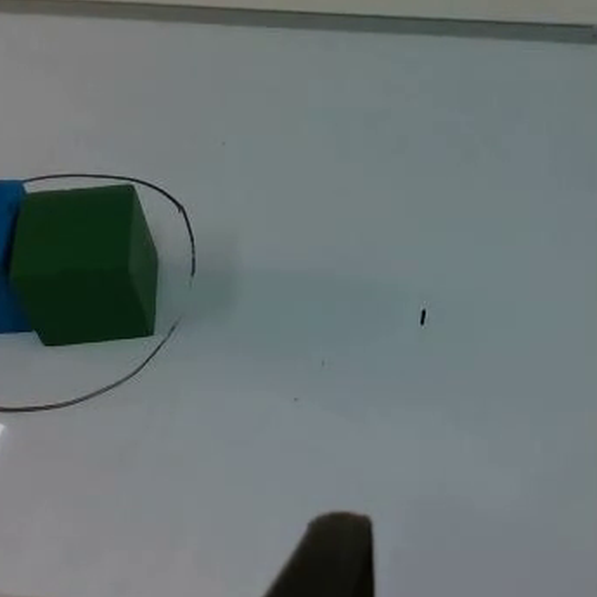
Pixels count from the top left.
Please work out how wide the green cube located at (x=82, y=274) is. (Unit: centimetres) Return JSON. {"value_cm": 6.7}
